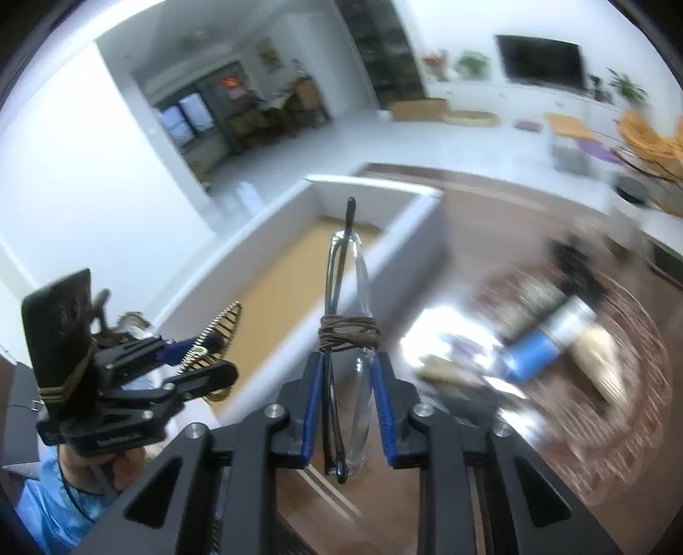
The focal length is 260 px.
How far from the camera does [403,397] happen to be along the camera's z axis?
0.084m

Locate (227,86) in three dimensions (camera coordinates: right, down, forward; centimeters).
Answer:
(-212.6, -370.5, 324.3)

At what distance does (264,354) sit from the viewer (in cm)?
40.8

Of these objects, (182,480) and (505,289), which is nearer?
(182,480)

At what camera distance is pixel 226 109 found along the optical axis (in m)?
3.527

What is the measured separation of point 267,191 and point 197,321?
223.4cm

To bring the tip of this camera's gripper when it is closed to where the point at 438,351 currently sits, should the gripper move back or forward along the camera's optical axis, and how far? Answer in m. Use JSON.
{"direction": "forward", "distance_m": 0.185}

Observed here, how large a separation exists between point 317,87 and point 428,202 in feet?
14.728

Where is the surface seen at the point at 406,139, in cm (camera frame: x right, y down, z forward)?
(57.2, -146.8, 215.2)

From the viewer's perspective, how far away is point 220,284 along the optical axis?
482 mm

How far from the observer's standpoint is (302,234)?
0.587 meters

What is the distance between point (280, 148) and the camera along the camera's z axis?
353.5cm

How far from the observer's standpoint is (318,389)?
3.61 inches

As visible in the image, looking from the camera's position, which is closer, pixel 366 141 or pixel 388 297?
pixel 388 297

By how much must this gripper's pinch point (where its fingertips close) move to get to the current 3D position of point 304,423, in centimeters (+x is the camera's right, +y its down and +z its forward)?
(-1.4, 0.3, -5.6)

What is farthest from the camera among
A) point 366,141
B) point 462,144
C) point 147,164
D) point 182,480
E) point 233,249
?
point 366,141

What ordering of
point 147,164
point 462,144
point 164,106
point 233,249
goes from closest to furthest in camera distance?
point 233,249
point 147,164
point 462,144
point 164,106

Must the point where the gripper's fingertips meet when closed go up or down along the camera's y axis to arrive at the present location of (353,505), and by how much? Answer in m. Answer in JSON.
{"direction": "down", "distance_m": 0.202}

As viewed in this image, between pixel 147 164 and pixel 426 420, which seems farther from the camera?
pixel 147 164

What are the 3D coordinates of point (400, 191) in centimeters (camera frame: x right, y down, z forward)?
(9.2, -17.4, 41.6)

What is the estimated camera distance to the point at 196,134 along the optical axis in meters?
3.533

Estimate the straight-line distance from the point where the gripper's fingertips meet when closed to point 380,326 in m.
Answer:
0.245

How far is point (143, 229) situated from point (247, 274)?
5.980ft

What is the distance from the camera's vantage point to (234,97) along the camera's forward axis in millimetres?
3441

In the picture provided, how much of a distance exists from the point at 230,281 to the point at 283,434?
0.484 meters

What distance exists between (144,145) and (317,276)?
2.056 metres

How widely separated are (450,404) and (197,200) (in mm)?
3621
